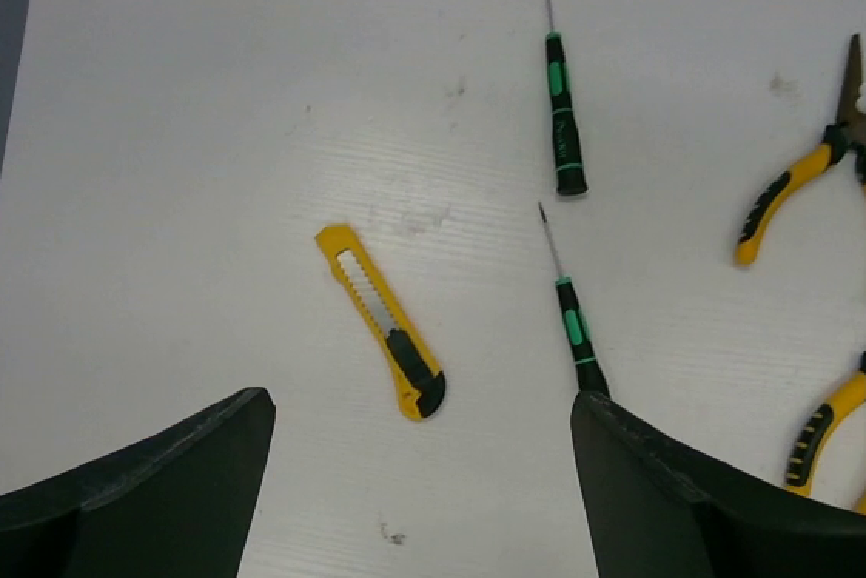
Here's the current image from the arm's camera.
Is the thin black screwdriver at column 577, row 332 on the gripper's right or left side?
right

gripper to the yellow-handled pliers at column 857, row 128: go left or go right?
right

How far in the gripper's pointing direction does the slim yellow utility knife at column 419, row 378 lie beyond the fingertips?
4.8 in

